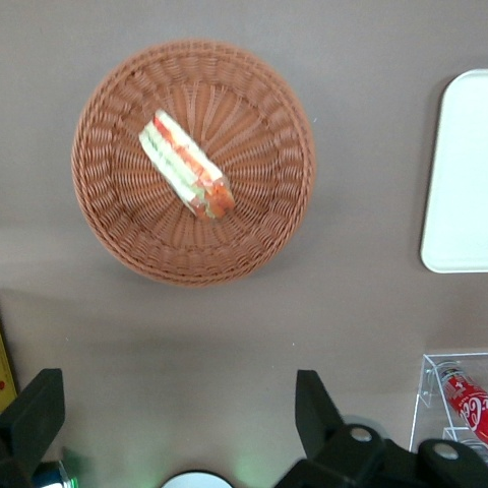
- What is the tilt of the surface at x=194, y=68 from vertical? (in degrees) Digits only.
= 39
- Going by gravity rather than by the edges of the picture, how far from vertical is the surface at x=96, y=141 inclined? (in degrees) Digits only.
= 35
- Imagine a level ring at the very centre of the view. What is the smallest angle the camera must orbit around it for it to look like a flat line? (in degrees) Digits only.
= 73
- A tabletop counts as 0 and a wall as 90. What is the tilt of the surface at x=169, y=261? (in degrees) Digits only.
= 59
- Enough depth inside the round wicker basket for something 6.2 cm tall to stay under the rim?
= No
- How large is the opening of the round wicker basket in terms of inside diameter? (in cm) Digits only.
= 27.6
